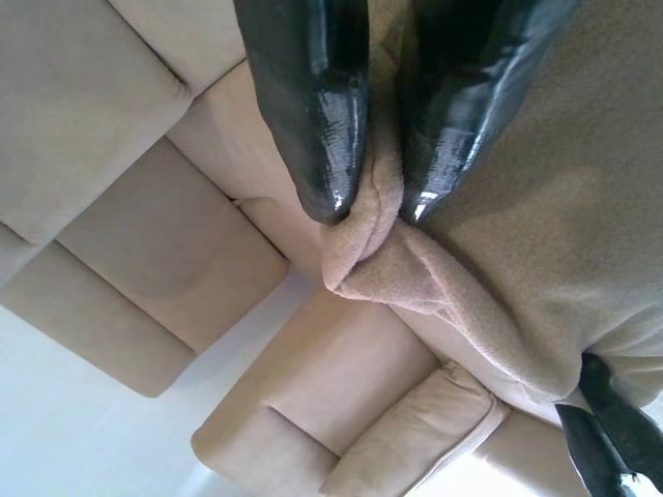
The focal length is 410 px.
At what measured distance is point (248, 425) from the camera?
0.948 metres

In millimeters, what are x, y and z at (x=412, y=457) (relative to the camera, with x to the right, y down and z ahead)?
(199, 503, 1006)

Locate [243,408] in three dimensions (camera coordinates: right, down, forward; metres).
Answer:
(-0.203, 0.363, 0.955)

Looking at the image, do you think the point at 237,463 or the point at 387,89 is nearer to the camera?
the point at 387,89

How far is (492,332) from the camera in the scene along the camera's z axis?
111mm

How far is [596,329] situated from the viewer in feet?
0.421

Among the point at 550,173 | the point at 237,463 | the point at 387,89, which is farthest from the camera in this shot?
the point at 237,463

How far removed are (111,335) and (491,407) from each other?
3.196 feet

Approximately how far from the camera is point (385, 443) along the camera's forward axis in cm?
101.2

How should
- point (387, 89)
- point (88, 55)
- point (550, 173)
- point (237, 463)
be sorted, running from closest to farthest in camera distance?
point (387, 89), point (550, 173), point (88, 55), point (237, 463)

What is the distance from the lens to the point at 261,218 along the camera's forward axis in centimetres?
104.6

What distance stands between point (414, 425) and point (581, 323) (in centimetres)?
97.6

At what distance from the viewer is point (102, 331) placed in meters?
1.037

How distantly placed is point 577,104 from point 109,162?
759 millimetres

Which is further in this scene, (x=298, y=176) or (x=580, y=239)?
(x=580, y=239)

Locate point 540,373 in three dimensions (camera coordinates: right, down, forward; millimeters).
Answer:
(62, 36, 122)

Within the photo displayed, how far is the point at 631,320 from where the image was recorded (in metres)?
0.133

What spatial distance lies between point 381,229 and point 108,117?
0.733 m

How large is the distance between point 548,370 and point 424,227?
59mm

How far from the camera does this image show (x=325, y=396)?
0.987m

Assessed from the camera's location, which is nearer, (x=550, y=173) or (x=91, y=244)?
(x=550, y=173)

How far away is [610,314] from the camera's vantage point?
0.124 metres

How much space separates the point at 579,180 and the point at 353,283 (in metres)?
0.065
